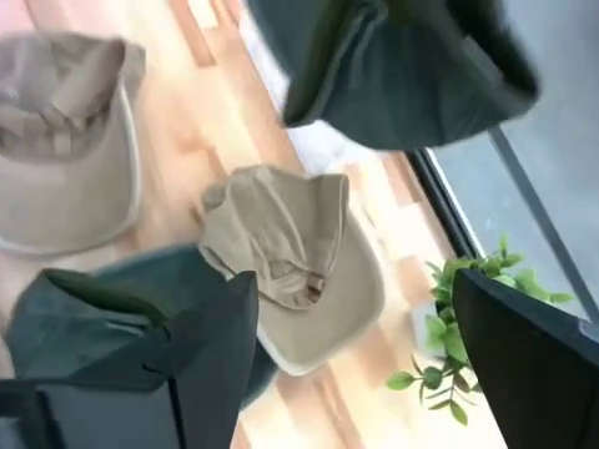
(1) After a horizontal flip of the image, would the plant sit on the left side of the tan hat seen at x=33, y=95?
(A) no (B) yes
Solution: (B) yes
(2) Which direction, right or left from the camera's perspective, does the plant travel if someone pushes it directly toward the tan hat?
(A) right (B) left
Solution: (B) left
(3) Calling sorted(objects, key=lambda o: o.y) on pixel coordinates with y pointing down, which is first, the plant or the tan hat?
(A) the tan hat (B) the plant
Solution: (A) the tan hat
